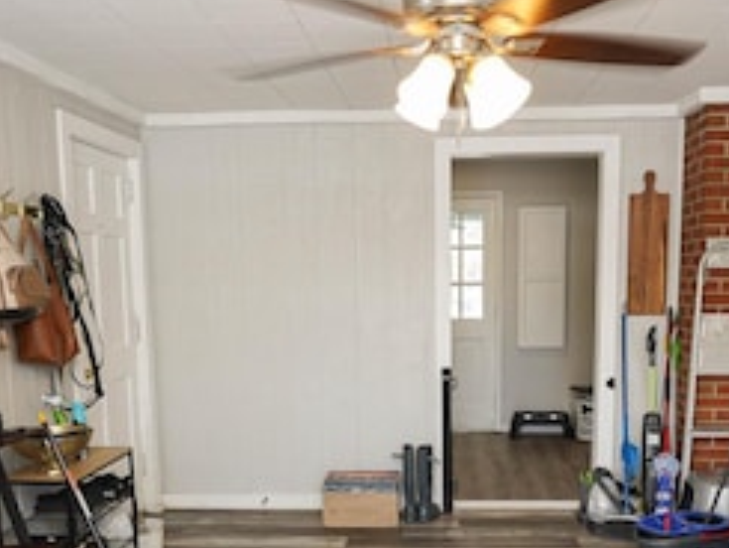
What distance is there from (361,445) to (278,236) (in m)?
1.38

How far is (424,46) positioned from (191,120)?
3088mm

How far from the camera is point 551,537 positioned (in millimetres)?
4116

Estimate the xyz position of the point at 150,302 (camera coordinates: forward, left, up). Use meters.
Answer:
(4.91, 1.30, -0.21)

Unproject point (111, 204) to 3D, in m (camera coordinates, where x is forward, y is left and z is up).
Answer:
(4.56, 1.39, 0.34)

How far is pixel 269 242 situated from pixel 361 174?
698 mm

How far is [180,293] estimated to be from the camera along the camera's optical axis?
16.2 ft

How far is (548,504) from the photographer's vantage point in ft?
15.5

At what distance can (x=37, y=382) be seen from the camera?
11.8 feet

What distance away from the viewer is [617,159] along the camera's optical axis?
15.0 ft

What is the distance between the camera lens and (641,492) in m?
4.22

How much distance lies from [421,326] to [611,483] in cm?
147

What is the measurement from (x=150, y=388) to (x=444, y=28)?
11.2 ft

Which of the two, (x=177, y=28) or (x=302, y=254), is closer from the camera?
(x=177, y=28)

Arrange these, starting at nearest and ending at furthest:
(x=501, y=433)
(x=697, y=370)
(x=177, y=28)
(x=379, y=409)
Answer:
(x=177, y=28), (x=697, y=370), (x=379, y=409), (x=501, y=433)

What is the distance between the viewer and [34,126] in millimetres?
3764

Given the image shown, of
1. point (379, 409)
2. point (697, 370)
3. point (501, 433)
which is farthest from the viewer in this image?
point (501, 433)

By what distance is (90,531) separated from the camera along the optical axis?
3.08 meters

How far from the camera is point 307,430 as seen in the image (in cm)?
483

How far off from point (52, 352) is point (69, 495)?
68 cm

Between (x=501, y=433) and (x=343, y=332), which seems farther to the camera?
(x=501, y=433)

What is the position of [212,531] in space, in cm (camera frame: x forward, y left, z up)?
(441, 88, -152)

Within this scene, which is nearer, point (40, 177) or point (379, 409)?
point (40, 177)
